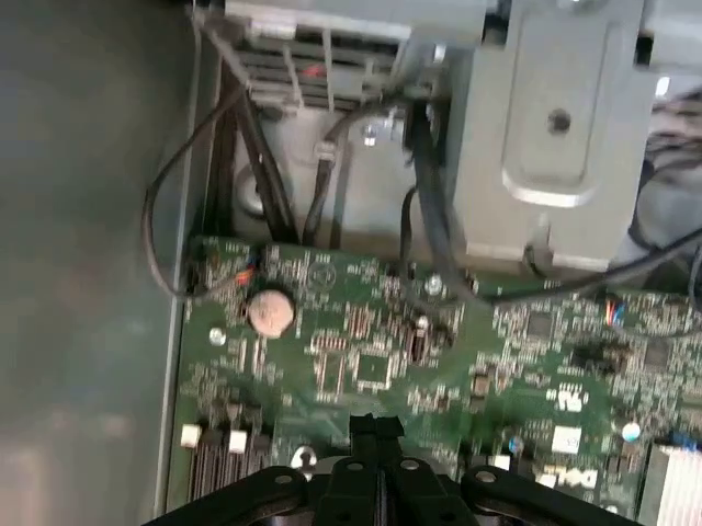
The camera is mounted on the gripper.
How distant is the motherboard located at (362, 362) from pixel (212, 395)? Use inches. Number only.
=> 2.8
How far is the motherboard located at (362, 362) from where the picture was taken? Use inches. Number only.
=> 8.0
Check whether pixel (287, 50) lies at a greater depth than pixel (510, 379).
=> No.
